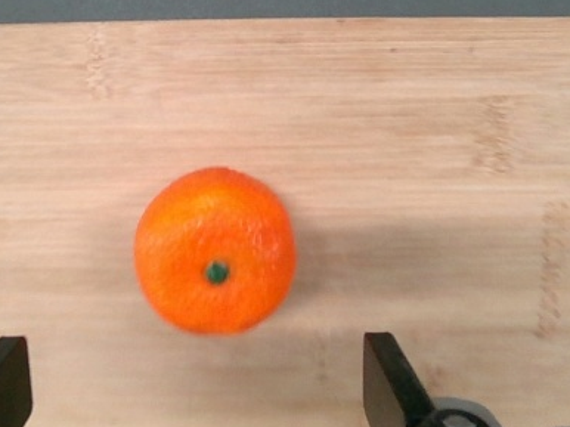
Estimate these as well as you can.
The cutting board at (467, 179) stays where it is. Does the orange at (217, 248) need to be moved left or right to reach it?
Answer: Right.
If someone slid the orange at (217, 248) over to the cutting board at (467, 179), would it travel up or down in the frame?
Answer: Up.
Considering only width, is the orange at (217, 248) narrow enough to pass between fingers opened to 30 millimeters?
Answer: No.
